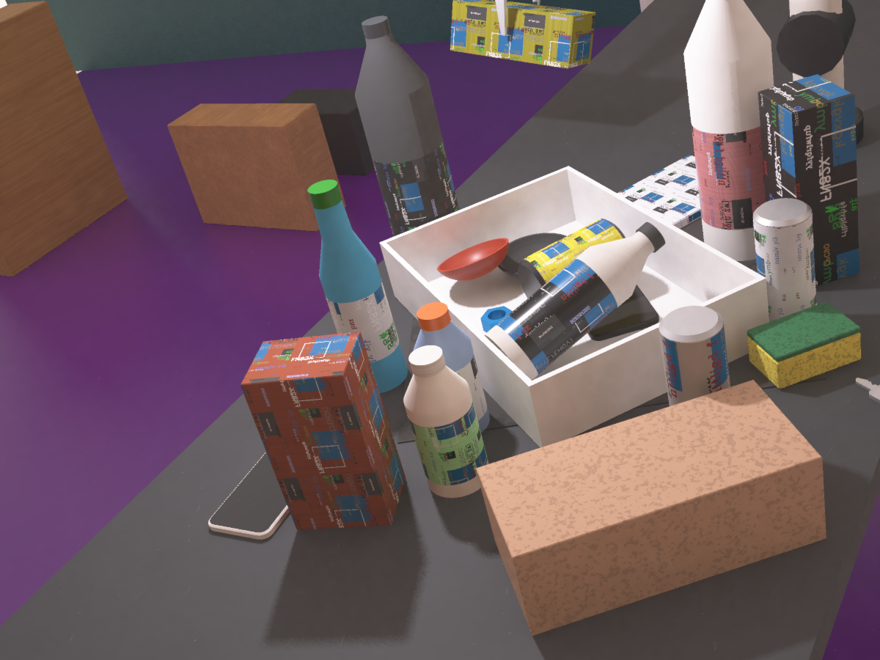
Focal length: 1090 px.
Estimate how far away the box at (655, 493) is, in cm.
85.8
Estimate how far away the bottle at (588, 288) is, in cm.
112.9
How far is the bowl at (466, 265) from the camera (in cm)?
124.8
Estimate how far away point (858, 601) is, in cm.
183.6
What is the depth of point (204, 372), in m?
2.961
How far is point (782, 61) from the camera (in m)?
1.347
